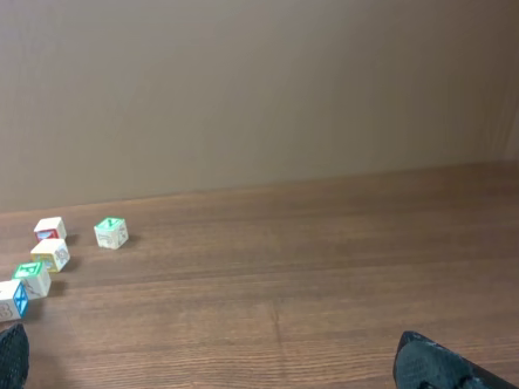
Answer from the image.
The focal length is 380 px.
Q1. Is a small rightward camera yaw a good way to centre the green-faced cube seen at (113,236)?
A1. no

Q2. Of the right or left border of the picture, which does the green-faced cube seen at (113,236) sit away from?
A2. right

